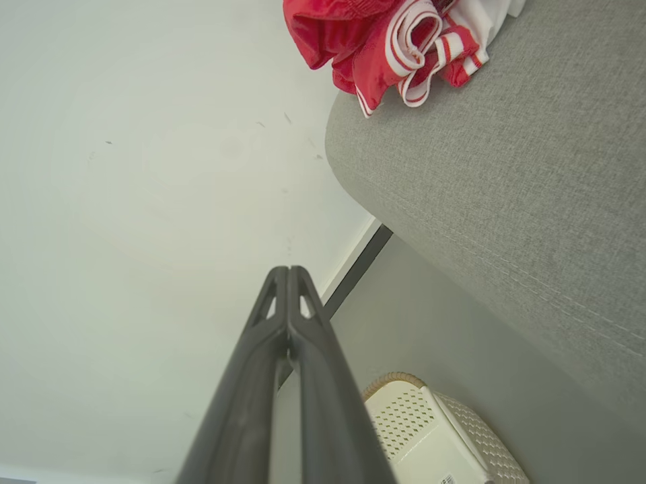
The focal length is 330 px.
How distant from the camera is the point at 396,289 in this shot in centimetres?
67.8

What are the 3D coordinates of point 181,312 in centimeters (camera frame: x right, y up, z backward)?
(-31.8, -15.8, -69.9)

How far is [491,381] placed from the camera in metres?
0.47

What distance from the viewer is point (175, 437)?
2.855 ft

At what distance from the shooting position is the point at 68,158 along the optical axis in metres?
0.52

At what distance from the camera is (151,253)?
624 millimetres

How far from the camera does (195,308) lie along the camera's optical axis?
70.4cm

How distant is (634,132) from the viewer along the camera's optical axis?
0.475 ft

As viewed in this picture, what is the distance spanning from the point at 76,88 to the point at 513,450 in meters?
0.81

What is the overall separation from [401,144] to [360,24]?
0.10 meters

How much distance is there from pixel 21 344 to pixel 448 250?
2.836 feet

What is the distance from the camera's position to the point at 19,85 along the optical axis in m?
0.46

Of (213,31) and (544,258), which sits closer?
(544,258)

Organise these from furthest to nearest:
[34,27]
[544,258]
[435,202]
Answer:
[34,27], [435,202], [544,258]

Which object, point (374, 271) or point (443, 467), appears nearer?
point (443, 467)

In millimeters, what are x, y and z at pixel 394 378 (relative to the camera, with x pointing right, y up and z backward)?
(99, -191, -446)

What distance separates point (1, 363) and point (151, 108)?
661 mm

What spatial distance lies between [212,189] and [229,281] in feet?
0.67

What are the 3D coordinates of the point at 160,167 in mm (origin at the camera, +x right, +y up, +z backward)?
(-286, 131, -563)

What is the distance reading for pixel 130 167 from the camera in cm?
55.0

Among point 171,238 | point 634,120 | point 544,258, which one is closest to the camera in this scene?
point 634,120

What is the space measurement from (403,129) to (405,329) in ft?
1.44
